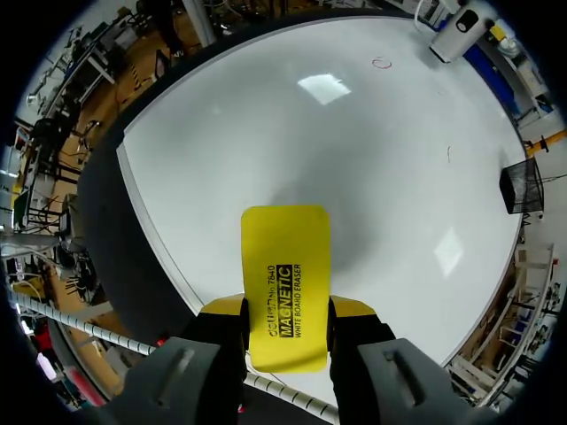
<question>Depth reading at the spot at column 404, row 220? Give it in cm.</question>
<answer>16.0 cm</answer>
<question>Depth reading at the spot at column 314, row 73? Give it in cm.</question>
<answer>17.6 cm</answer>
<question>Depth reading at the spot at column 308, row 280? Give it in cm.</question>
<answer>8.9 cm</answer>
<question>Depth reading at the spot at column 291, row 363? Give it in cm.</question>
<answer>8.3 cm</answer>
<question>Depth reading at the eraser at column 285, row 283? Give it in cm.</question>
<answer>8.9 cm</answer>
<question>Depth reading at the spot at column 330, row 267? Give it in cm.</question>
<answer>9.1 cm</answer>
